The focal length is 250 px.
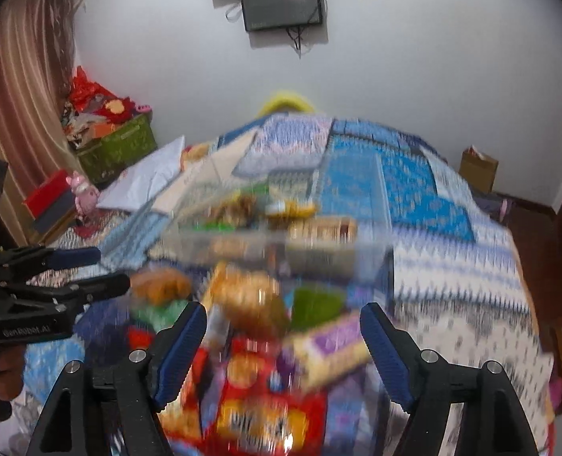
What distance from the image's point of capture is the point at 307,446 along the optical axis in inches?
4.68

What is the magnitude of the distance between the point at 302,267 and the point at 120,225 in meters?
0.438

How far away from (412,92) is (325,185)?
1.123 metres

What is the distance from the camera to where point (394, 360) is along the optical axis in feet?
0.225

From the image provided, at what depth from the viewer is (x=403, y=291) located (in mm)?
240

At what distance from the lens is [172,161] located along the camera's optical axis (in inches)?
34.29

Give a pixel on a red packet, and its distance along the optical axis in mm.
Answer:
[265, 410], 143 mm

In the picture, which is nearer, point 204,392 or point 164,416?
point 164,416

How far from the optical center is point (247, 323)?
0.194 m

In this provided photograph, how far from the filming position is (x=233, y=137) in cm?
70.2

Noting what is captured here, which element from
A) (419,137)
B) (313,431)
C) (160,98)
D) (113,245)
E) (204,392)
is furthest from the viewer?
(160,98)

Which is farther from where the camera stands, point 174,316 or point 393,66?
point 393,66

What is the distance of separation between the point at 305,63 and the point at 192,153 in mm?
813

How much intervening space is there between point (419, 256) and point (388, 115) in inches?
47.20

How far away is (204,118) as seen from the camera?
145.4cm

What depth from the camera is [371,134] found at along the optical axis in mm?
531

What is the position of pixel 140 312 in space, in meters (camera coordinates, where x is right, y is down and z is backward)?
(-0.162, 0.094, -0.238)

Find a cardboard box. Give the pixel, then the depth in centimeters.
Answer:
(478, 167), 90.2 centimeters

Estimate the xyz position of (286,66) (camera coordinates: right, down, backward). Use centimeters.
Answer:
(3.0, -88.2, -113.7)
